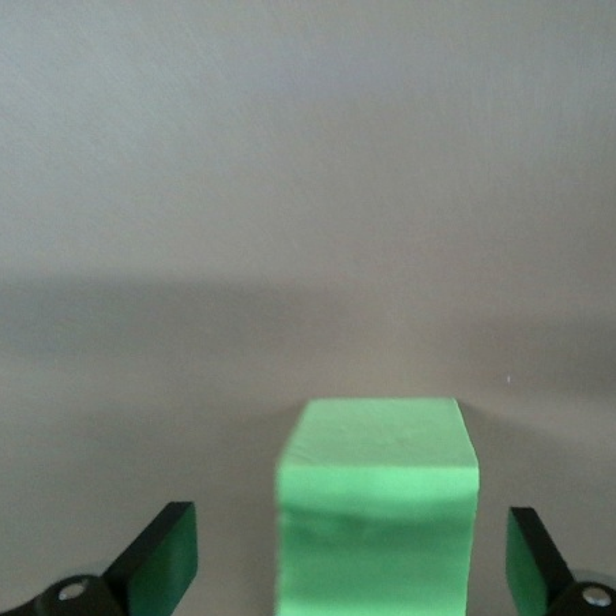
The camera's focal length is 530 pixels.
[request] Sideways adjustment for the green block @ 376,484 in centimeters?
[reply] Right: 0.8 centimetres
[request] Do the fingers need to come up or go down in the wrist cam's view to aim at the green block @ 376,484?
a. down b. up
[reply] b
